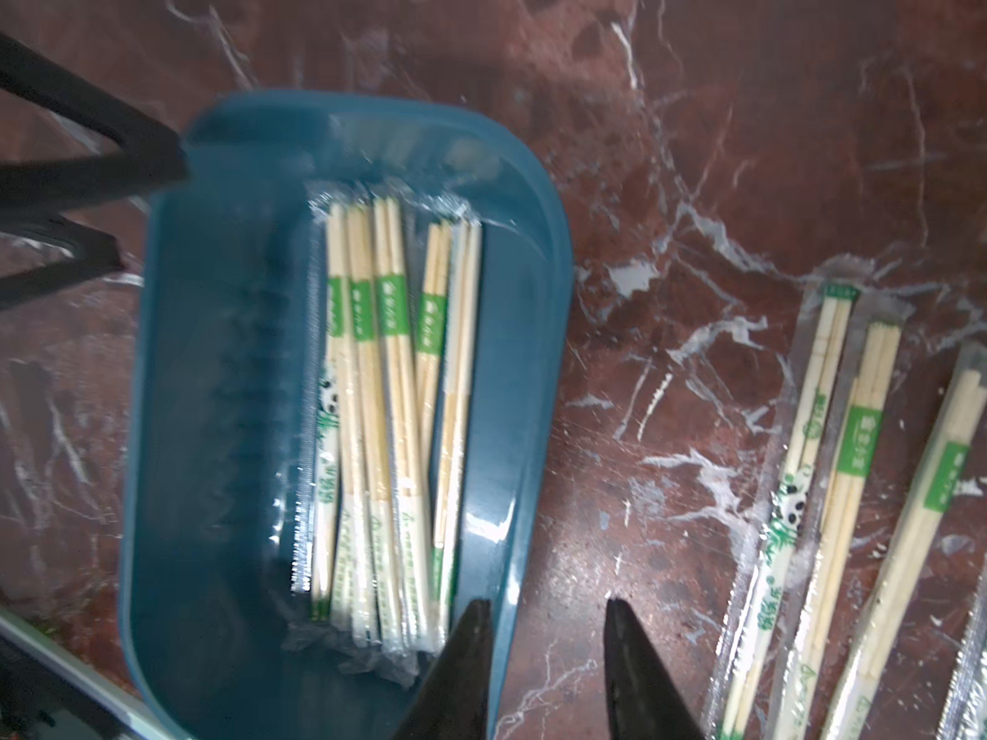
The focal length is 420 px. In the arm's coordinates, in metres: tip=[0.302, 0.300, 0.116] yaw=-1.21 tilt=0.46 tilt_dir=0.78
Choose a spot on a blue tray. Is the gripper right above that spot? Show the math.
Blue tray: pixel (240, 692)
Going straight down, the gripper lands at: (594, 479)
Gap right in the image ≈ -0.159 m
Gap up in the image ≈ -0.093 m
Image right, in the arm's axes = (cos(yaw), sin(yaw)) = (cos(-1.21), sin(-1.21)) = (0.353, -0.936)
Image up, in the arm's axes = (-sin(yaw), cos(yaw)) = (0.936, 0.353)
Move = gap right × image right + gap up × image up = -0.159 × (0.353, -0.936) + (-0.093) × (0.936, 0.353) = (-0.143, 0.116) m
Target = tip + move = (0.302, 0.300) + (-0.143, 0.116) = (0.159, 0.416) m
Length of the move = √((-0.143)² + 0.116²) = 0.184 m
Lined up (within 0.02 m)? 0.184 ≥ 0.02, so no
